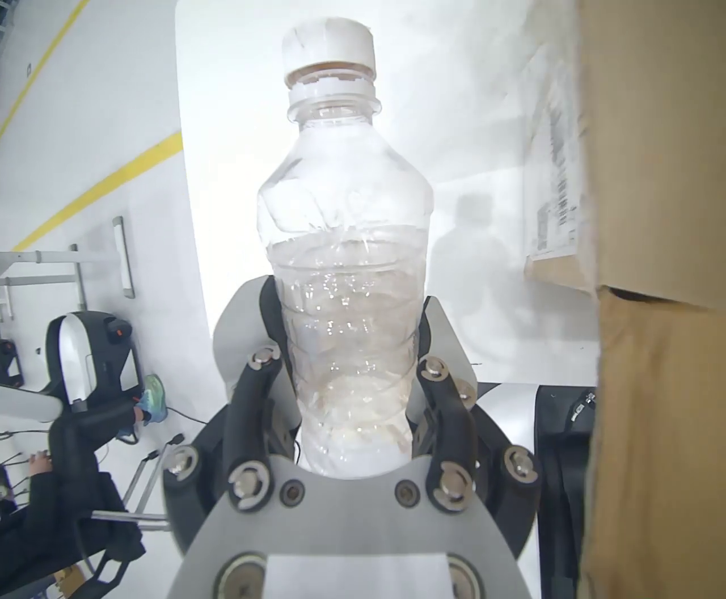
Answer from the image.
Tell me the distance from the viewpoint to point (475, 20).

approx. 21.7cm

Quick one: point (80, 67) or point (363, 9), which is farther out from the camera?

point (80, 67)

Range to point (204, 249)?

approx. 38.8cm

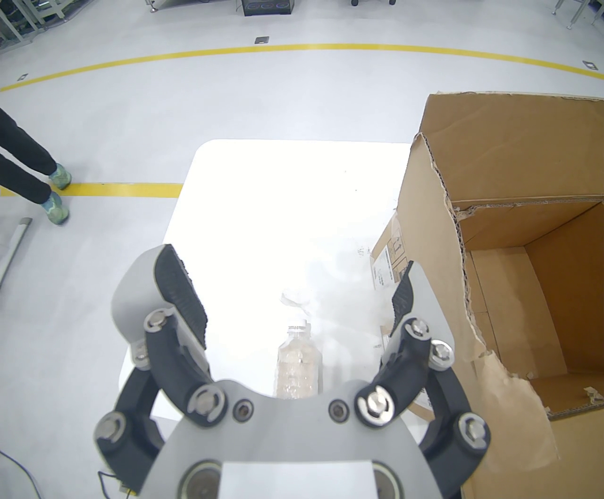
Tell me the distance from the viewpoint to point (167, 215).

approx. 121.0cm

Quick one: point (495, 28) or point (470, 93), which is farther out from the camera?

point (495, 28)

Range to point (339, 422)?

approx. 6.5cm

